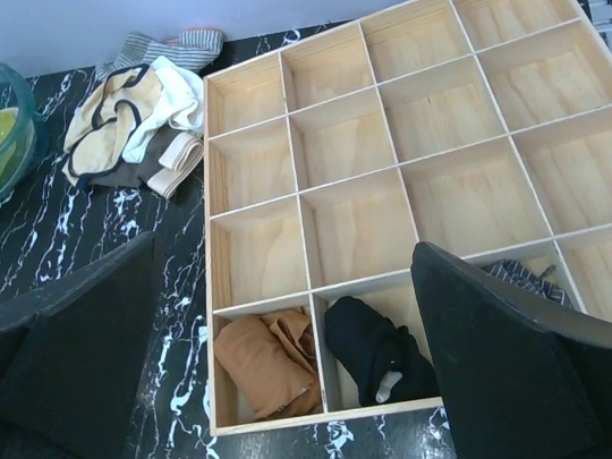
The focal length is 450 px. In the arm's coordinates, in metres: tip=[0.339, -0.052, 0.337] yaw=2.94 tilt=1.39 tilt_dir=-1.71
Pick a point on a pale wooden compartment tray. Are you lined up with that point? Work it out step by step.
Pale wooden compartment tray: pixel (468, 119)
Spot straight below the gripper: (393, 362)
Offset right in the picture ≈ 0.109 m
Offset up in the picture ≈ 0.259 m
Picture right, in the arm's axes = (cos(yaw), sin(yaw)) = (cos(2.94), sin(2.94)) = (-0.980, 0.200)
Picture up, in the arm's axes = (-sin(yaw), cos(yaw)) = (-0.200, -0.980)
Move = offset right × picture right + offset up × picture up = 0.109 × (-0.980, 0.200) + 0.259 × (-0.200, -0.980) = (-0.159, -0.232) m
Target = tip + move = (0.339, -0.052) + (-0.159, -0.232) = (0.180, -0.284) m
Distance to move = √((-0.159)² + (-0.232)²) = 0.281 m
Lined up (within 0.02 m)? 0.281 ≥ 0.02, so no
